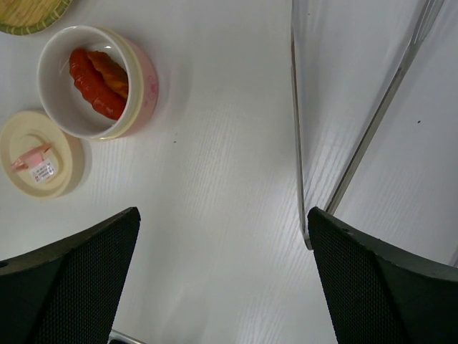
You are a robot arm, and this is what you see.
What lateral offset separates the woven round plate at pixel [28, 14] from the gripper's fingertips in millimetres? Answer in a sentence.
The left/right displacement of the woven round plate at pixel [28, 14] relative to the tool tip is 224 mm left.

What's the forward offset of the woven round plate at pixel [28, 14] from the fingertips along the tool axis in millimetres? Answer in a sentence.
The approach-axis offset between the TCP and the woven round plate at pixel [28, 14] is 264 mm.

